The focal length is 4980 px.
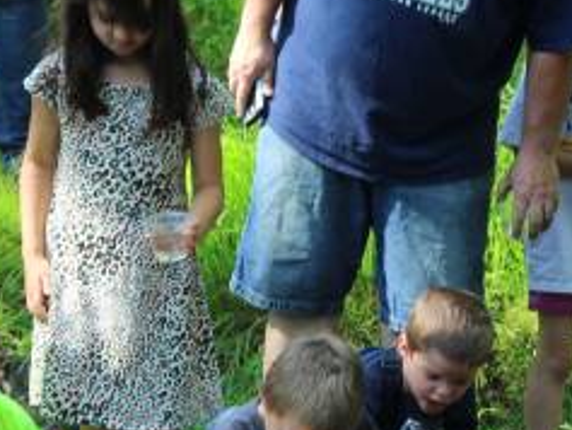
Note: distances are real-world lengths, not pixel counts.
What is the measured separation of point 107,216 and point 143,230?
10 cm

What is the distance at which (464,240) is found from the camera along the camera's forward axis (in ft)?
40.4

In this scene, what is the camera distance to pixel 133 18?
11857mm

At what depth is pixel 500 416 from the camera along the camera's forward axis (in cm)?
1445

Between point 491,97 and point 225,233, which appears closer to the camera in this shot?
point 491,97

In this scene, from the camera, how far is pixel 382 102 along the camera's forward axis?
12.0 metres

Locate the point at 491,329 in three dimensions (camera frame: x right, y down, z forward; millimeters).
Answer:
(488, 273, 11871)

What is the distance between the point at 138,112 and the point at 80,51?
0.75 ft

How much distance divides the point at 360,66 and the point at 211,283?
10.3 feet

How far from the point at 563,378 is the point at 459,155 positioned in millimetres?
1403

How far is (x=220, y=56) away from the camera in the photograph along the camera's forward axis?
1746 centimetres

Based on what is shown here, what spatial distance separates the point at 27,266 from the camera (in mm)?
12270

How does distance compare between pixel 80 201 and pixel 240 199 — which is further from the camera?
pixel 240 199

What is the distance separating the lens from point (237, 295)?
13720 mm

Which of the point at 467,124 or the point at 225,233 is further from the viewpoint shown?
the point at 225,233

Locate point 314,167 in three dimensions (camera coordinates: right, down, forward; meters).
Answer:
(0.07, -0.11, 12.16)

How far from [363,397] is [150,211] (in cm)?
113

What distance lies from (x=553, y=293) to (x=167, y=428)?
1543 millimetres

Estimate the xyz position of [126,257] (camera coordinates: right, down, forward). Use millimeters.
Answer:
(-387, 103, 12120)

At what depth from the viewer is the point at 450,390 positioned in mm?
11864

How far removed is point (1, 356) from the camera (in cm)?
1484
